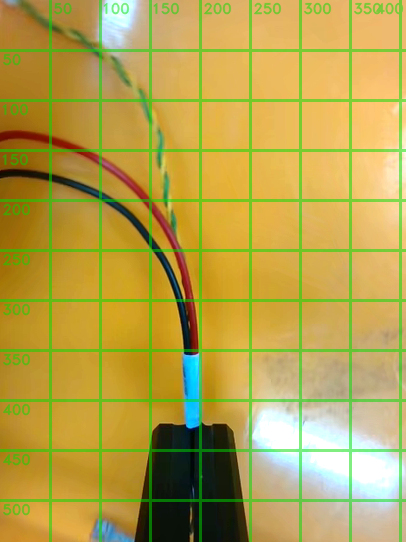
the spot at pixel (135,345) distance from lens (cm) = 10.6
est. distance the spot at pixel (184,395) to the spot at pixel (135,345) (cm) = 2.4
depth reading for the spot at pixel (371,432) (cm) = 11.4
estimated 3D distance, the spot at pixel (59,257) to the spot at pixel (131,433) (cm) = 6.5
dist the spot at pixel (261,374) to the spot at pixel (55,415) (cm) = 7.2
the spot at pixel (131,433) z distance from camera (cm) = 11.7
